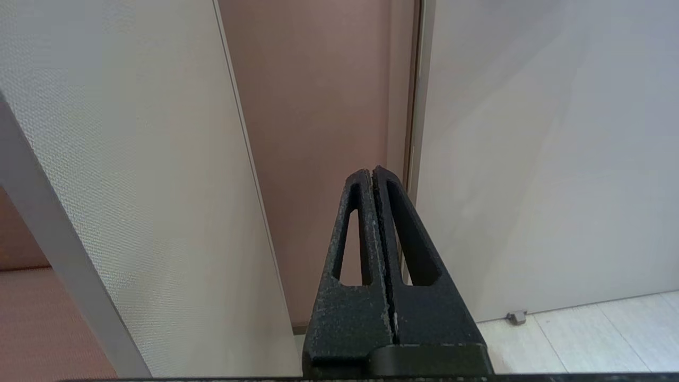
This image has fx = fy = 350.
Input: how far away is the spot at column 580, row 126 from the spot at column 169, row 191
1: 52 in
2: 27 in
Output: 2
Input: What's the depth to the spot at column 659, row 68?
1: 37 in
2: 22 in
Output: 2
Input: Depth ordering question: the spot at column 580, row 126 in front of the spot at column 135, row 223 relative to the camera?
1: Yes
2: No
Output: 2
